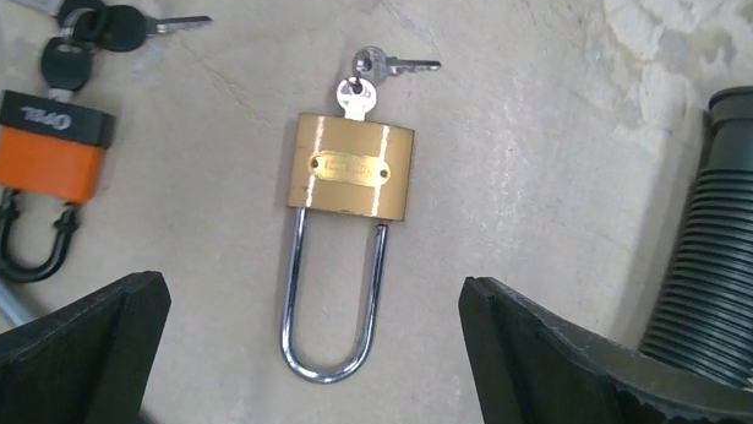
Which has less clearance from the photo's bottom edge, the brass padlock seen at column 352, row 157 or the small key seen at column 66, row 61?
The brass padlock.

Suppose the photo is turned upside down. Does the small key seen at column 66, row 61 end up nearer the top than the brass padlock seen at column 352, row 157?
No.

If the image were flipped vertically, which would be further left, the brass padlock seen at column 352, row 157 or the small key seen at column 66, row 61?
The small key.

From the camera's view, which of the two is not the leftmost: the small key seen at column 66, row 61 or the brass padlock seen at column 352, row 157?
The brass padlock.

